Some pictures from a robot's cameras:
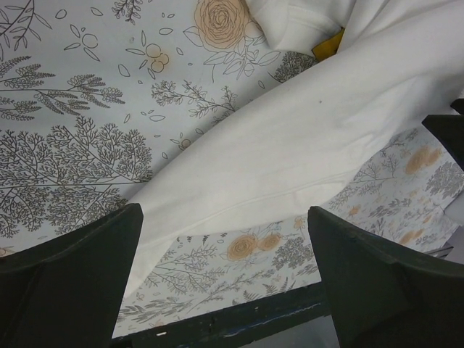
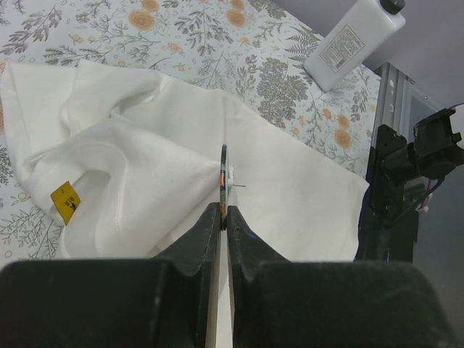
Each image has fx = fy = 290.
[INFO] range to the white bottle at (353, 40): 0.461 m
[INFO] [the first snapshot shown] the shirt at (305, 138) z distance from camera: 0.242 m
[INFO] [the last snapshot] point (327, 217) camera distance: 0.445 m
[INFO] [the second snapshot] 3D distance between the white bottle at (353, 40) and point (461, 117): 0.198 m
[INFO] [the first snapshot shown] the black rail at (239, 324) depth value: 0.436 m
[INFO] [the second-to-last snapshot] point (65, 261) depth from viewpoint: 0.080 m
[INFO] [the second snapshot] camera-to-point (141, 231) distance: 0.208 m
